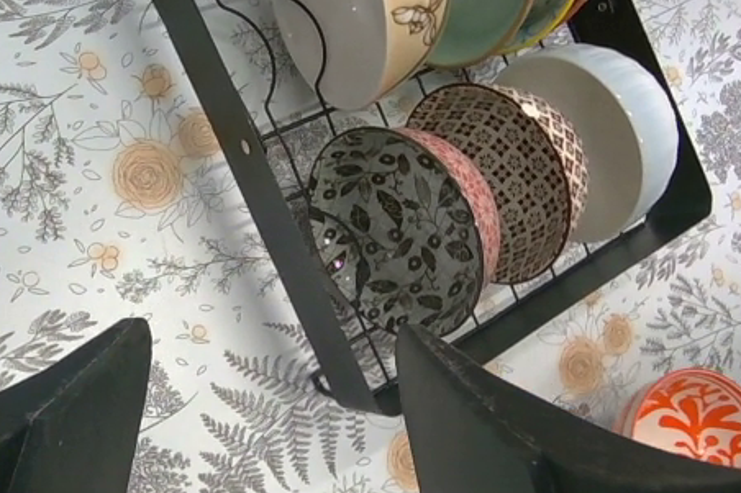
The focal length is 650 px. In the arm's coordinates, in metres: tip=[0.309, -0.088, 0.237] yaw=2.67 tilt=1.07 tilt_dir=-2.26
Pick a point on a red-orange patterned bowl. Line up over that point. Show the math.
Red-orange patterned bowl: at (695, 415)
Where the gripper would land: (134, 348)
Gap right in the image ~ 0.342 m
Gap up in the image ~ -0.042 m
Image right, in the arm's axes = (cos(yaw), sin(yaw)) = (cos(2.67), sin(2.67)) = (-0.891, 0.454)
Image up, in the arm's axes = (-sin(yaw), cos(yaw)) = (-0.454, -0.891)
Move = gap right * image right + gap up * image up = 0.342 * (-0.891, 0.454) + (-0.042) * (-0.454, -0.891) = (-0.286, 0.193) m
Goal = tip + move = (0.309, -0.088) + (-0.286, 0.193) = (0.023, 0.105) m
Distance to move = sqrt((-0.286)**2 + 0.193**2) = 0.345 m
Lined up to begin with (within 0.02 m)? 0.345 >= 0.02, so no
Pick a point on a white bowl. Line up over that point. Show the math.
White bowl: at (615, 105)
Where the gripper would land: (134, 348)
Gap right in the image ~ 0.219 m
Gap up in the image ~ 0.122 m
Image right, in the arm's axes = (cos(yaw), sin(yaw)) = (cos(2.67), sin(2.67)) = (-0.891, 0.454)
Image up, in the arm's axes = (-sin(yaw), cos(yaw)) = (-0.454, -0.891)
Move = gap right * image right + gap up * image up = 0.219 * (-0.891, 0.454) + 0.122 * (-0.454, -0.891) = (-0.251, -0.009) m
Goal = tip + move = (0.309, -0.088) + (-0.251, -0.009) = (0.058, -0.097) m
Distance to move = sqrt((-0.251)**2 + (-0.009)**2) = 0.251 m
Lined up to begin with (within 0.02 m)? 0.251 >= 0.02, so no
